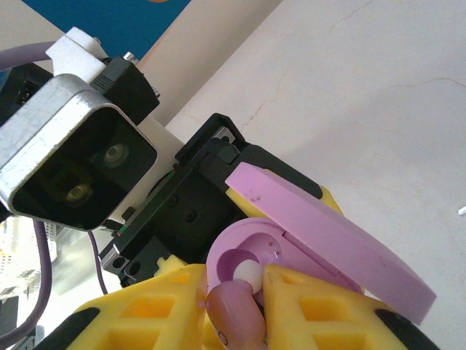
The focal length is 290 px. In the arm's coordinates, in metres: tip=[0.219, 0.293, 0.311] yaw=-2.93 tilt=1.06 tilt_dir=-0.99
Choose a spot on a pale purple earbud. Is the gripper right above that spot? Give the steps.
Pale purple earbud: at (234, 317)
Spot straight below the gripper: (235, 277)
Error right in the picture ≈ 0.005 m
Error up in the picture ≈ -0.011 m
Picture right, in the arm's axes = (cos(yaw), sin(yaw)) = (cos(-2.93), sin(-2.93)) = (-0.978, -0.210)
Picture up, in the arm's axes = (-sin(yaw), cos(yaw)) = (0.210, -0.978)
Move = error right × picture right + error up × picture up = 0.005 × (-0.978, -0.210) + (-0.011) × (0.210, -0.978) = (-0.007, 0.010) m
Target = tip + move = (0.219, 0.293) + (-0.007, 0.010) = (0.212, 0.303) m
Distance to move = √((-0.007)² + 0.010²) = 0.012 m
Lined up (within 0.02 m)? 0.012 < 0.02, so yes
